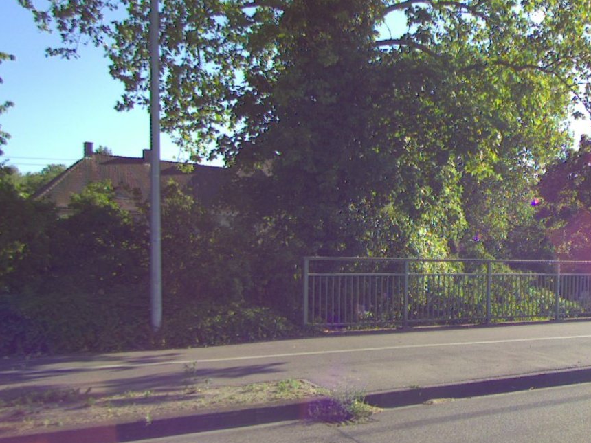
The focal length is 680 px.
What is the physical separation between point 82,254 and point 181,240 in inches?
106

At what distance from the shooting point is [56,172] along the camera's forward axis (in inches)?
2361

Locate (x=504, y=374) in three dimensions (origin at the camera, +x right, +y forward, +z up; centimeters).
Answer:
(258, 808, -182)

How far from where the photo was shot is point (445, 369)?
27.4ft

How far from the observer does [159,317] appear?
1088cm

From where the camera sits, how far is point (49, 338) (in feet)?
33.3

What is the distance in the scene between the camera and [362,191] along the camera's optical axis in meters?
15.2

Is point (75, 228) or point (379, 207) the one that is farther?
point (379, 207)

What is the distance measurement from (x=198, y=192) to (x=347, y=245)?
11.1 feet

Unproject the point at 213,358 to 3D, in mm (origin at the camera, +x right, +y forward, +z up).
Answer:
(-1066, 9308, -1768)

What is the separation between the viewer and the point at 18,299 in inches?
412

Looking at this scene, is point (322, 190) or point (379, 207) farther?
point (379, 207)

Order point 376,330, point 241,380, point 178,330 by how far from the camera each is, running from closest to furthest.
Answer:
1. point 241,380
2. point 178,330
3. point 376,330

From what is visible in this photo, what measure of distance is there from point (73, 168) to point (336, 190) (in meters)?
48.2

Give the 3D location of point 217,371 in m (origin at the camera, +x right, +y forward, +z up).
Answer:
(-0.92, 8.46, -1.76)

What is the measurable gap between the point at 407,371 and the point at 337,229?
521 cm

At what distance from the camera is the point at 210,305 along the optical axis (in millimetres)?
11385

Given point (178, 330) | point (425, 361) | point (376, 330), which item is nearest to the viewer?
point (425, 361)

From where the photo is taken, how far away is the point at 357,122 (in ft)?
41.0

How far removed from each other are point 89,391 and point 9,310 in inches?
129

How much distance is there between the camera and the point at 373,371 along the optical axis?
8.25 metres

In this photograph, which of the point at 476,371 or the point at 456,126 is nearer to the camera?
the point at 476,371

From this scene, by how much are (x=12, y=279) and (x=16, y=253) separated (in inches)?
17.9
